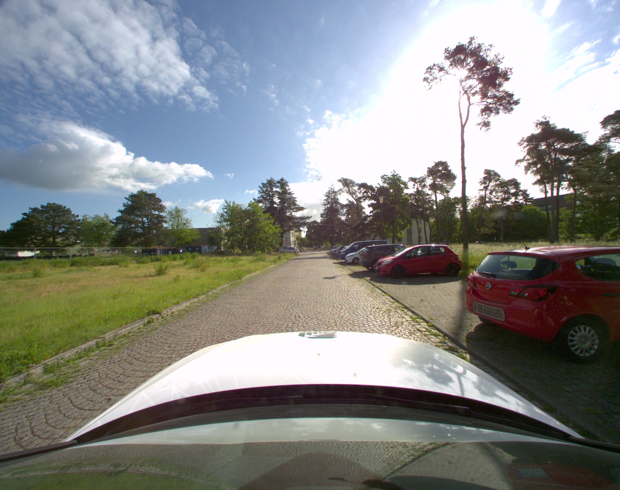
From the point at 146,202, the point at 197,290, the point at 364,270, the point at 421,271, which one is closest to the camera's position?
the point at 197,290

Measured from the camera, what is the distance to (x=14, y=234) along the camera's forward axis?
61.9 metres

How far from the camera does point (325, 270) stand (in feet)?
47.2

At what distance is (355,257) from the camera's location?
1984 centimetres

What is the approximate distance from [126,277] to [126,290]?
6.40m

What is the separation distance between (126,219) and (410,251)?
7266cm

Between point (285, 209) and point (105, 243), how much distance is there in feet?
182

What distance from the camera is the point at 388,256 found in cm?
1147

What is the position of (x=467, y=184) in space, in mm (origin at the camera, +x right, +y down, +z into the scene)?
(16196, -6179, 24564)

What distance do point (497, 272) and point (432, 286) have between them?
4.76 meters

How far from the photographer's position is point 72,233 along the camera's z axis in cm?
7055

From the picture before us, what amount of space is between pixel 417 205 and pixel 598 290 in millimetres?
80585

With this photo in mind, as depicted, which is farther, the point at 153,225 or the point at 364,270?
the point at 153,225

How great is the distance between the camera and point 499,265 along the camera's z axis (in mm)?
4404

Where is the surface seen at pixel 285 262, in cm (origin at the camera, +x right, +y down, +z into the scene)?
(-297, 194, 2403)

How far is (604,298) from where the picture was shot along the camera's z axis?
3.04 meters

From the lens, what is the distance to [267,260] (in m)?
22.2

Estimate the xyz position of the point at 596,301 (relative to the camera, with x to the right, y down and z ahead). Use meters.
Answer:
(3.69, 0.74, 3.03)

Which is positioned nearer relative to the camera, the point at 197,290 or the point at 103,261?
the point at 197,290

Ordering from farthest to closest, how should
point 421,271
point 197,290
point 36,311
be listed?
1. point 421,271
2. point 197,290
3. point 36,311

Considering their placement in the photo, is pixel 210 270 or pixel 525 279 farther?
pixel 210 270

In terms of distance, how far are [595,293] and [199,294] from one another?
29.2 feet

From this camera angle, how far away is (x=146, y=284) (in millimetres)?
9777
